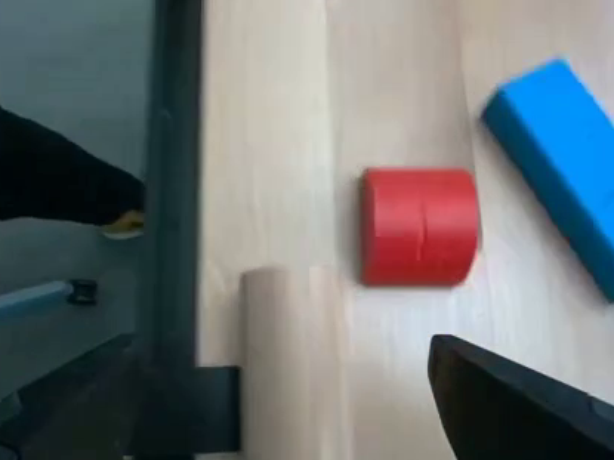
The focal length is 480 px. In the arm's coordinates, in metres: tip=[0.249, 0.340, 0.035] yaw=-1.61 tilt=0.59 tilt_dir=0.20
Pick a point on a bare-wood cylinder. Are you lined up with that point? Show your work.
Bare-wood cylinder: pixel (292, 386)
Going straight down, the gripper lands at: (290, 352)
Gap right in the image ≈ 0.000 m
Gap up in the image ≈ -0.009 m
Image right, in the arm's axes = (cos(yaw), sin(yaw)) = (cos(-1.61), sin(-1.61)) = (-0.039, -0.999)
Image up, in the arm's axes = (-sin(yaw), cos(yaw)) = (0.999, -0.039)
Move = gap right × image right + gap up × image up = 0.000 × (-0.039, -0.999) + (-0.009) × (0.999, -0.039) = (-0.009, 0.000) m
New position = tip + move = (0.249, 0.340) + (-0.009, 0.000) = (0.240, 0.340) m
Length of the move = √((-0.009)² + 0.000²) = 0.009 m
Lined up (within 0.02 m)? 0.009 < 0.02, so yes
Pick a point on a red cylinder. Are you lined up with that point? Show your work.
Red cylinder: pixel (420, 224)
Going straight down, the gripper lands at: (290, 352)
Gap right in the image ≈ 0.038 m
Gap up in the image ≈ 0.036 m
Image right, in the arm's axes = (cos(yaw), sin(yaw)) = (cos(-1.61), sin(-1.61)) = (-0.039, -0.999)
Image up, in the arm's axes = (-sin(yaw), cos(yaw)) = (0.999, -0.039)
Move = gap right × image right + gap up × image up = 0.038 × (-0.039, -0.999) + 0.036 × (0.999, -0.039) = (0.034, -0.039) m
New position = tip + move = (0.249, 0.340) + (0.034, -0.039) = (0.283, 0.301) m
Length of the move = √(0.034² + (-0.039)²) = 0.052 m
Lined up (within 0.02 m)? 0.052 ≥ 0.02, so no
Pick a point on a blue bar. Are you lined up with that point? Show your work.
Blue bar: pixel (594, 176)
Going straight down, the gripper lands at: (290, 352)
Gap right in the image ≈ 0.088 m
Gap up in the image ≈ 0.050 m
Image right, in the arm's axes = (cos(yaw), sin(yaw)) = (cos(-1.61), sin(-1.61)) = (-0.039, -0.999)
Image up, in the arm's axes = (-sin(yaw), cos(yaw)) = (0.999, -0.039)
Move = gap right × image right + gap up × image up = 0.088 × (-0.039, -0.999) + 0.050 × (0.999, -0.039) = (0.047, -0.090) m
New position = tip + move = (0.249, 0.340) + (0.047, -0.090) = (0.296, 0.250) m
Length of the move = √(0.047² + (-0.090)²) = 0.102 m
Lined up (within 0.02 m)? 0.102 ≥ 0.02, so no
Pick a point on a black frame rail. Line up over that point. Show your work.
Black frame rail: pixel (172, 222)
Going straight down, the gripper lands at: (290, 352)
Gap right in the image ≈ -0.039 m
Gap up in the image ≈ 0.044 m
Image right, in the arm's axes = (cos(yaw), sin(yaw)) = (cos(-1.61), sin(-1.61)) = (-0.039, -0.999)
Image up, in the arm's axes = (-sin(yaw), cos(yaw)) = (0.999, -0.039)
Move = gap right × image right + gap up × image up = -0.039 × (-0.039, -0.999) + 0.044 × (0.999, -0.039) = (0.045, 0.037) m
New position = tip + move = (0.249, 0.340) + (0.045, 0.037) = (0.294, 0.377) m
Length of the move = √(0.045² + 0.037²) = 0.058 m
Lined up to begin with (within 0.02 m)? 0.058 ≥ 0.02, so no
